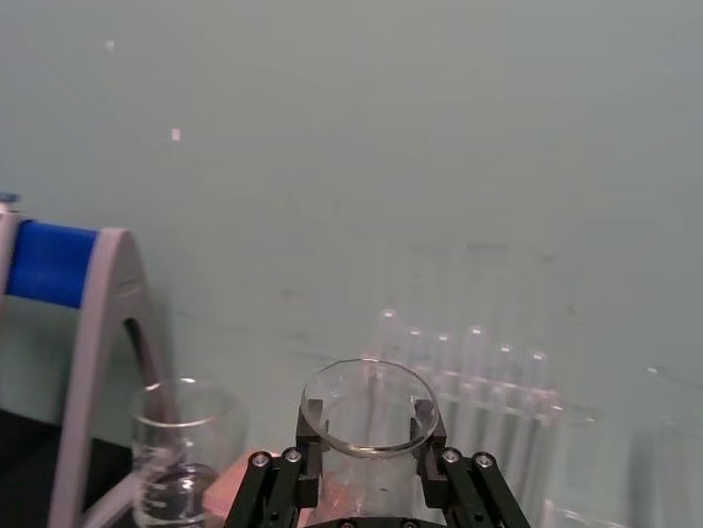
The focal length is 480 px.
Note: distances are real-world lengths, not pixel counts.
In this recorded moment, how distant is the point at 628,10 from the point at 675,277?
200 millimetres

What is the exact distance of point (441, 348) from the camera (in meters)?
0.430

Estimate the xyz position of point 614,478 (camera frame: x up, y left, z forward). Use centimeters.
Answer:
(-18.2, -22.2, 40.6)

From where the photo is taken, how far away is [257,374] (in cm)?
49.6

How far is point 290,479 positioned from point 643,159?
0.356 metres

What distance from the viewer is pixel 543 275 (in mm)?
396

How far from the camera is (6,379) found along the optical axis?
0.609 m

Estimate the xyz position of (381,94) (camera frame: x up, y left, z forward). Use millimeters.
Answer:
(144, -26, 412)

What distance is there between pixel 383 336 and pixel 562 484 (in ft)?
0.663

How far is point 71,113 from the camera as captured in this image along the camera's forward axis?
0.511 meters

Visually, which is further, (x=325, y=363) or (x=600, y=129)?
(x=325, y=363)

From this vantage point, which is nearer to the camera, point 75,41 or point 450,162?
point 450,162

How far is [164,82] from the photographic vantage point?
47.3 cm

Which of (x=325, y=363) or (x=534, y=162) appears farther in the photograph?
(x=325, y=363)

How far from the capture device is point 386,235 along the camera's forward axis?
0.430 metres

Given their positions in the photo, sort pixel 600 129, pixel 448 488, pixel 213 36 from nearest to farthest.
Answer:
pixel 448 488, pixel 600 129, pixel 213 36

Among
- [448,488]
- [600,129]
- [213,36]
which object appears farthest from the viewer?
[213,36]

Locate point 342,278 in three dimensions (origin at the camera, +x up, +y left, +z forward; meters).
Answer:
(-0.014, 0.009, 0.450)

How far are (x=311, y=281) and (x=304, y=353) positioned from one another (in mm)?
74

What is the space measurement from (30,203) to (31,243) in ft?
0.507

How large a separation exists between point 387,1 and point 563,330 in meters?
0.308

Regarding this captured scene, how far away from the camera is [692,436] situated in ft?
1.257

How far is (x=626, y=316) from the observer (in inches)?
15.07
